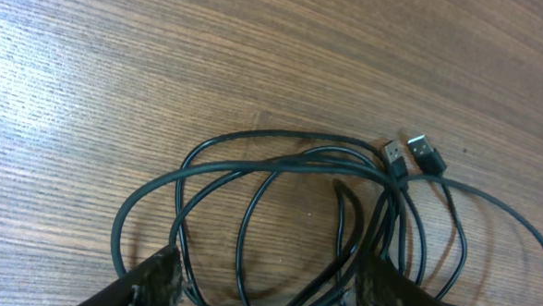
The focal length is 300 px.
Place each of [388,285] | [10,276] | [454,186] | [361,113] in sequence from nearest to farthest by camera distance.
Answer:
[388,285]
[10,276]
[361,113]
[454,186]

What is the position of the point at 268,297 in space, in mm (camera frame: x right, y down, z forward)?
(-2, 88, 181)

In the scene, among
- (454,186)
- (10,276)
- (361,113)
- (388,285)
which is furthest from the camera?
(454,186)

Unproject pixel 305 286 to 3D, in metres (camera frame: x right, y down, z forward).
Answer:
(0.021, 0.084, 0.188)

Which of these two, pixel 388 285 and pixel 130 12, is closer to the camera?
pixel 388 285

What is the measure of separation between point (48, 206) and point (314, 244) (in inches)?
5.77

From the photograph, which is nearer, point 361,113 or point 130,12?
point 130,12

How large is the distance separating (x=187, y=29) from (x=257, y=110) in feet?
0.189

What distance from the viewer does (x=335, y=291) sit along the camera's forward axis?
0.182 metres

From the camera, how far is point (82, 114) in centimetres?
14.9

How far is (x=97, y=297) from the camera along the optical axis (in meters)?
0.061

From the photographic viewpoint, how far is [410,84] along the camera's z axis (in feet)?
0.674

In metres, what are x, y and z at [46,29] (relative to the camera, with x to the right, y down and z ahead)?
(-0.108, -0.059, 0.143)

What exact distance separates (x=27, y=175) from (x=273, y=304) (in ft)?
0.491

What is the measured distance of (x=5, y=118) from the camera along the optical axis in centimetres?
14.0

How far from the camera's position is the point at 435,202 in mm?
216

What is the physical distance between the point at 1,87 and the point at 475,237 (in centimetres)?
31.2

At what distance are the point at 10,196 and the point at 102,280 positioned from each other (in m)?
0.059

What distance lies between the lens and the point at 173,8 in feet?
0.523

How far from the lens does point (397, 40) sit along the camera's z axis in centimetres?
20.1

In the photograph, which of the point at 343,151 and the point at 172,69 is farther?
the point at 343,151

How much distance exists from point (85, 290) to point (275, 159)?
0.121 meters

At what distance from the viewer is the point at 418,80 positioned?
20.7 cm
